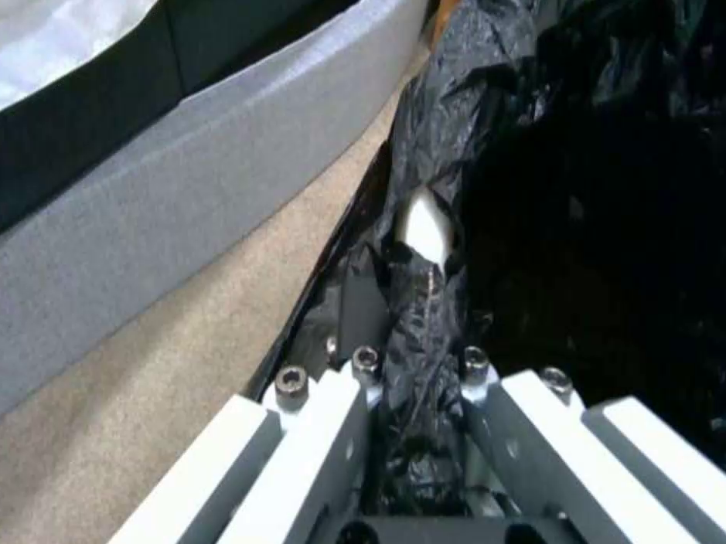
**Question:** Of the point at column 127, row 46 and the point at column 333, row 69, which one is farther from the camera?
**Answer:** The point at column 333, row 69.

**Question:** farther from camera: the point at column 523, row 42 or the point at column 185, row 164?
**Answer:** The point at column 185, row 164.

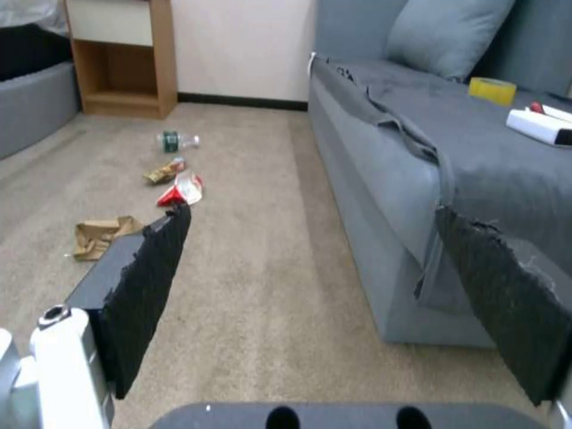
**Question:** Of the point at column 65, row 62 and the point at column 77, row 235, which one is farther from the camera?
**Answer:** The point at column 65, row 62.

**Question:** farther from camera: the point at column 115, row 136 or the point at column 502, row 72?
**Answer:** The point at column 115, row 136.

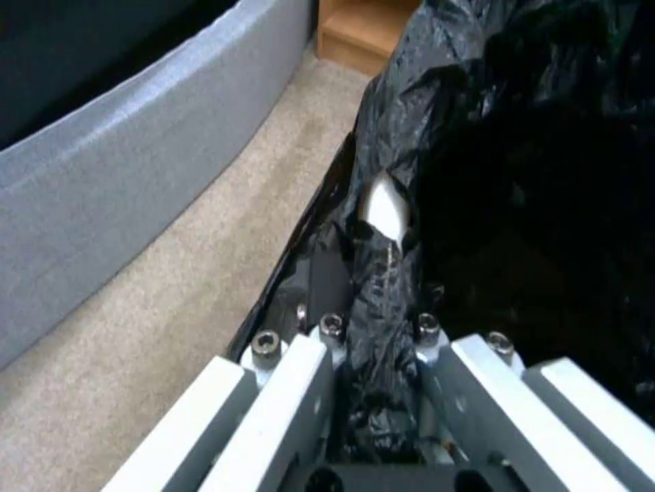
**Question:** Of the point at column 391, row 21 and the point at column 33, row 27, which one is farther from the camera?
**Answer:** The point at column 391, row 21.

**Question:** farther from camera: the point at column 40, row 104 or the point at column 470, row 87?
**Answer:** The point at column 40, row 104.

